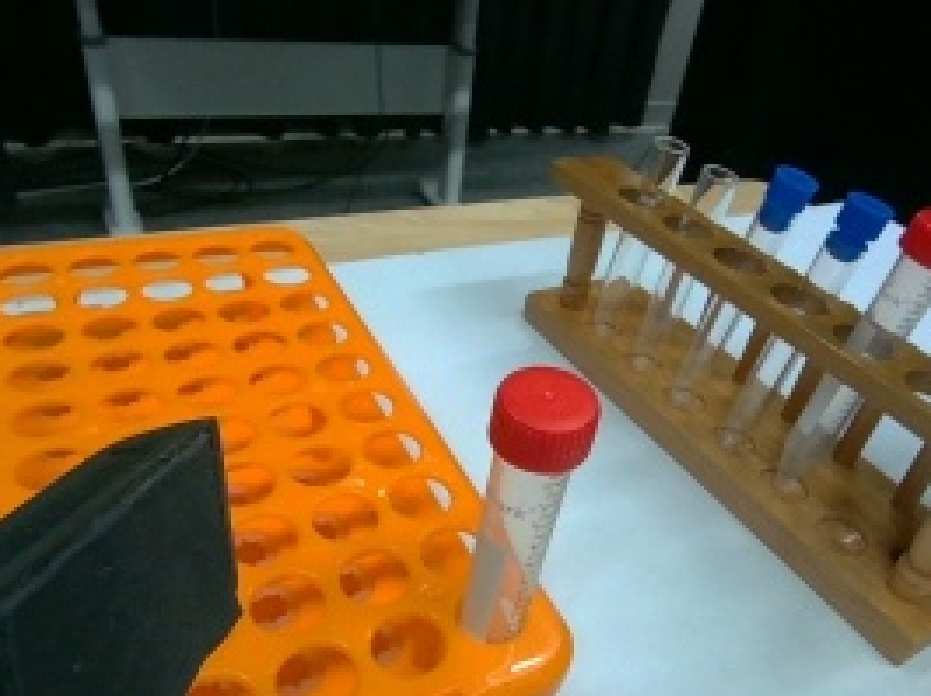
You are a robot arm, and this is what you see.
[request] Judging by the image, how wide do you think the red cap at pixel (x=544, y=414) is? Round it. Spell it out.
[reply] two centimetres
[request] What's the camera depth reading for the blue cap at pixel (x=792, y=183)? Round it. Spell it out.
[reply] twenty-seven centimetres
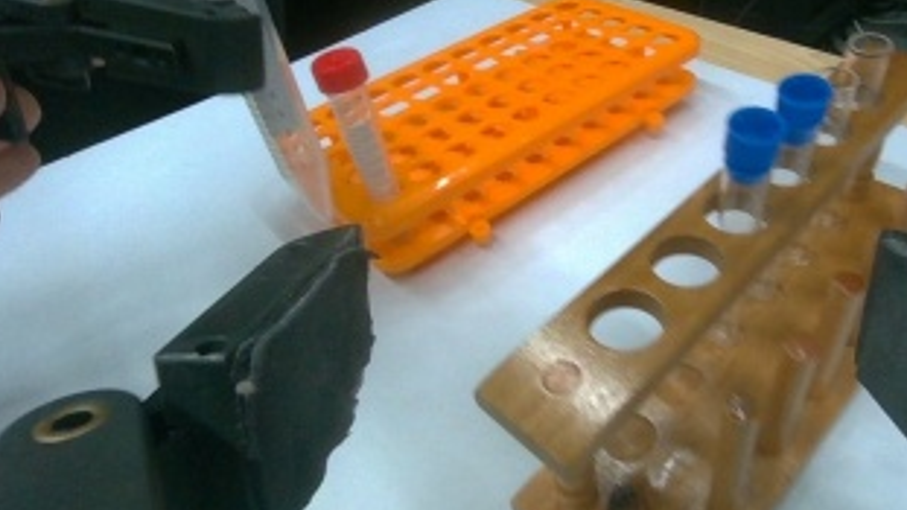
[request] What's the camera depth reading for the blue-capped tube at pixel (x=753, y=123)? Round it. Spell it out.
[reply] eighteen centimetres
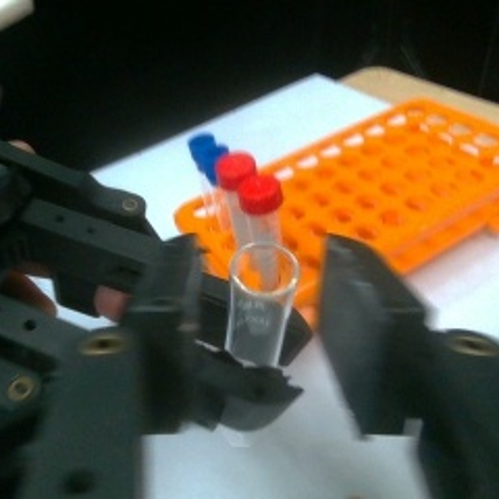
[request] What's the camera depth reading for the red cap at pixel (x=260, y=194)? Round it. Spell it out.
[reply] twenty-one centimetres
